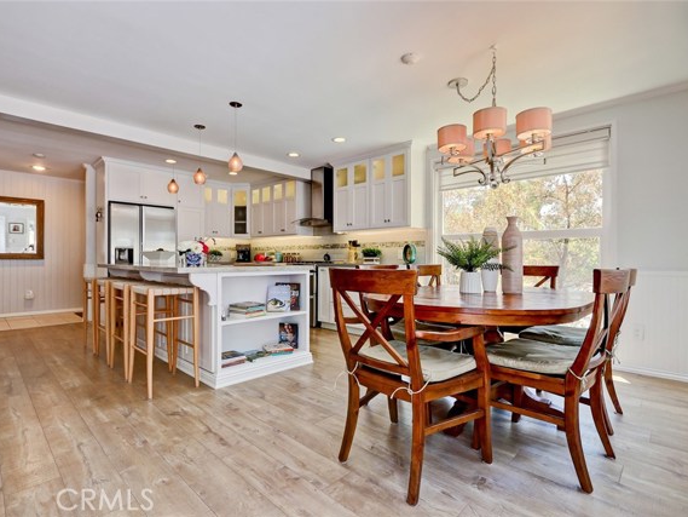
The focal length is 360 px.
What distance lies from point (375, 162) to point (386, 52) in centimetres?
228

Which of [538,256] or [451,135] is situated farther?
[538,256]

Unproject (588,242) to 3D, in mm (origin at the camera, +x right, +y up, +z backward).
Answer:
(2315, 150, -3440)

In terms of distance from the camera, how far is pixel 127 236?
16.1 feet

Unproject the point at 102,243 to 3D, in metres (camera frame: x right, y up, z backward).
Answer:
(-3.26, 0.20, -4.85)

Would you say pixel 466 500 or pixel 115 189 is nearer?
pixel 466 500

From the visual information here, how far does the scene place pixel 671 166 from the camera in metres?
2.98

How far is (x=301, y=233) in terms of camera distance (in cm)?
582

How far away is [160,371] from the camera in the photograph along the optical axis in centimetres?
306

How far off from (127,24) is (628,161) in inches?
155

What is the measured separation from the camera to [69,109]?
3.24 m

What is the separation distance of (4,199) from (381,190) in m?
5.82

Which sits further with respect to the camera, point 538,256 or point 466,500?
point 538,256

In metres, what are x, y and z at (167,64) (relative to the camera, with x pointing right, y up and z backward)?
(-1.24, 1.36, -2.53)

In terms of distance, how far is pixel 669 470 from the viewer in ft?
5.45

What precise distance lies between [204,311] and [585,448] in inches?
104

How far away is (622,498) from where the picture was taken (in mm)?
1466

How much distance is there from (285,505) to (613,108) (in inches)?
155

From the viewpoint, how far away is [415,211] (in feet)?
14.3

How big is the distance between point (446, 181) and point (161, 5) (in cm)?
331

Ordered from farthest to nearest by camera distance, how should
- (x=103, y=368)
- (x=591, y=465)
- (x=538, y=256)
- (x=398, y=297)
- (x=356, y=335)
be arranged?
(x=356, y=335)
(x=538, y=256)
(x=103, y=368)
(x=591, y=465)
(x=398, y=297)

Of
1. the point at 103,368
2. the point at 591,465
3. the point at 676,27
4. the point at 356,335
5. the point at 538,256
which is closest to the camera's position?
the point at 591,465

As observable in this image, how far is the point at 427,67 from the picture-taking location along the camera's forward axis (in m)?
2.58
